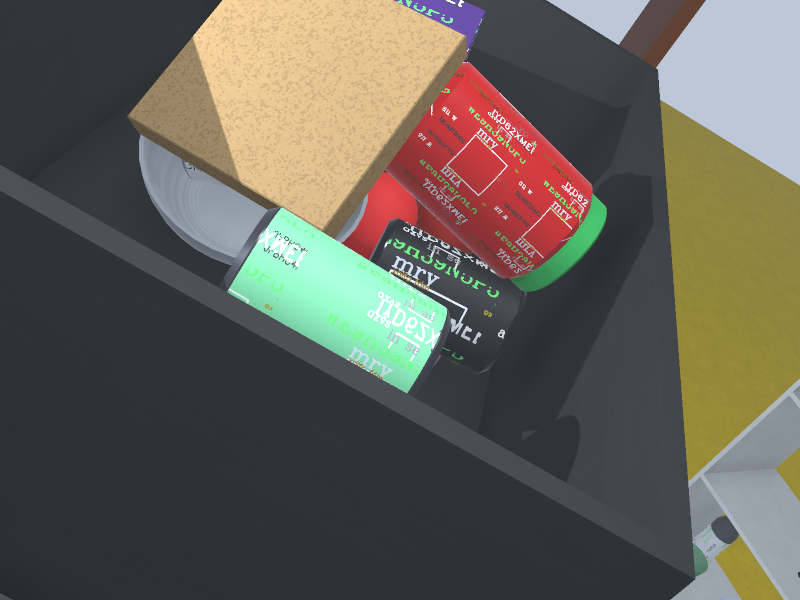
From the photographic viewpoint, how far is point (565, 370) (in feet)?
1.92

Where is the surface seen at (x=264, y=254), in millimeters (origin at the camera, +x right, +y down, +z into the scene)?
(-65, -22, 447)

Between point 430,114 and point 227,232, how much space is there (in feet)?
0.74

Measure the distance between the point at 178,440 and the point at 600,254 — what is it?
37.5 cm

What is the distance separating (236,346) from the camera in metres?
0.34

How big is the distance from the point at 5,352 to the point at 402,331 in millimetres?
181

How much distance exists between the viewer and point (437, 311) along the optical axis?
0.47 metres

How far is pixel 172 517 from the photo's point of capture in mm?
393

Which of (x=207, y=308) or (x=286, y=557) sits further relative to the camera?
(x=286, y=557)

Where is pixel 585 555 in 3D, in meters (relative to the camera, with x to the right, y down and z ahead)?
(0.071, 0.098, 0.355)

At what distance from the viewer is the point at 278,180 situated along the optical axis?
496mm

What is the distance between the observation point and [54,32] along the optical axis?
56.4 centimetres

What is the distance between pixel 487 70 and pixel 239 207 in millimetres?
282

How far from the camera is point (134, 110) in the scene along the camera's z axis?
52.0 centimetres

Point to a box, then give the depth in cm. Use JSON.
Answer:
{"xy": [301, 98], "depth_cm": 51.2}

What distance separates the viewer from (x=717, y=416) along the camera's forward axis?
284.8cm

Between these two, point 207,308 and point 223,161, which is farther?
point 223,161
